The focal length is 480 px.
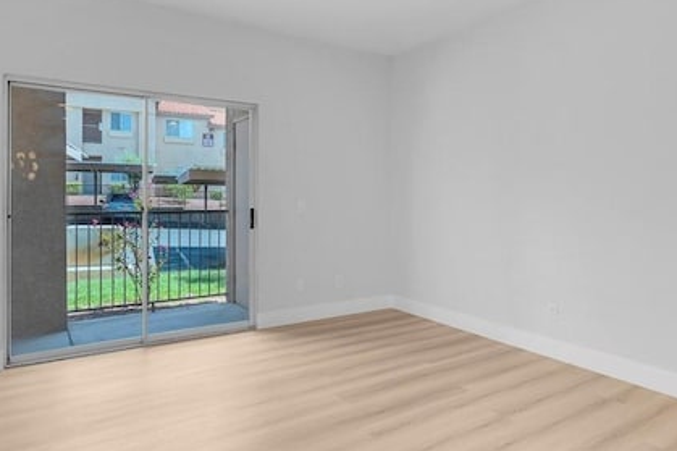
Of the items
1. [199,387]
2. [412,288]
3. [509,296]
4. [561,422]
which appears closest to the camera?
[561,422]

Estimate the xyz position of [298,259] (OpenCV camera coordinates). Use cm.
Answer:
(-41, 36, 520)

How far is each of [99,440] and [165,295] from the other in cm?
284

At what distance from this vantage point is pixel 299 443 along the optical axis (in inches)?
102

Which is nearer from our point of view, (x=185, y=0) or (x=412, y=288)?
(x=185, y=0)

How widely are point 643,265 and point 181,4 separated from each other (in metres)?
4.31

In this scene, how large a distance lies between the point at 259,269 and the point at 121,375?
5.30 feet

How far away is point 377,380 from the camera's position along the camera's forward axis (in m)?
3.47

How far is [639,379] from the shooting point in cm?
316

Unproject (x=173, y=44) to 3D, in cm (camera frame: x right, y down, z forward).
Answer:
(-148, -165, 450)

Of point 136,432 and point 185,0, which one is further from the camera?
point 185,0

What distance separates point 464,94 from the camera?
4.68 meters

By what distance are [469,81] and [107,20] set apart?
10.7 ft

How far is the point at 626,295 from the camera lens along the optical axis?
10.7 ft

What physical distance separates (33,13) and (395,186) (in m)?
3.72

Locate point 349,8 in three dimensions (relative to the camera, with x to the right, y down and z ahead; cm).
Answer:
(12, -195, 429)

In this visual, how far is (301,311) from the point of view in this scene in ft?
17.1

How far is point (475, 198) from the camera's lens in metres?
4.57

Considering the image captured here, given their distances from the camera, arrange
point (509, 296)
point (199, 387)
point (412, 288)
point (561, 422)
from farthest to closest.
point (412, 288) → point (509, 296) → point (199, 387) → point (561, 422)

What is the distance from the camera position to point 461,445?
2491 millimetres

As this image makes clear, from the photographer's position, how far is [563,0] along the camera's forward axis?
365cm

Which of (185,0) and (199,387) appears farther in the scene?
(185,0)

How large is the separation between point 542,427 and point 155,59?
423cm
